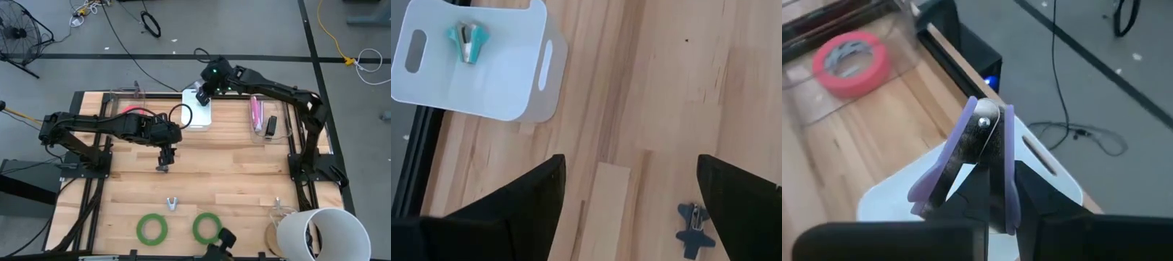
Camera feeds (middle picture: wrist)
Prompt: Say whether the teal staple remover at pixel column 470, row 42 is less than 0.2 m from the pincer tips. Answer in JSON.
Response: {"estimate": false}

